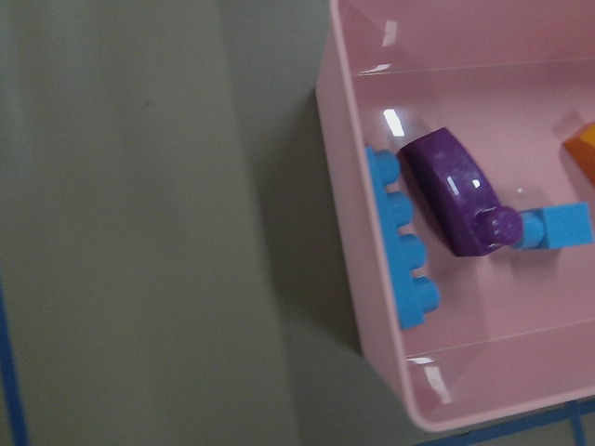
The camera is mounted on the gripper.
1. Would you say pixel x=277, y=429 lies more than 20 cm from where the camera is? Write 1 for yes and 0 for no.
1
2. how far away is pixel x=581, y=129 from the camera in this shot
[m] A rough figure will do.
About 0.36 m.
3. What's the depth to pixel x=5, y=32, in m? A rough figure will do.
Depth: 0.31 m.
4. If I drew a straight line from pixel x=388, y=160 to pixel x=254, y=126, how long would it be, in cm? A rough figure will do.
Straight line: 10 cm.
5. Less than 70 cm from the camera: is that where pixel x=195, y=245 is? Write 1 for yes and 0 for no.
1
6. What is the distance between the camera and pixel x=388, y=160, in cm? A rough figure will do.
Its depth is about 31 cm.
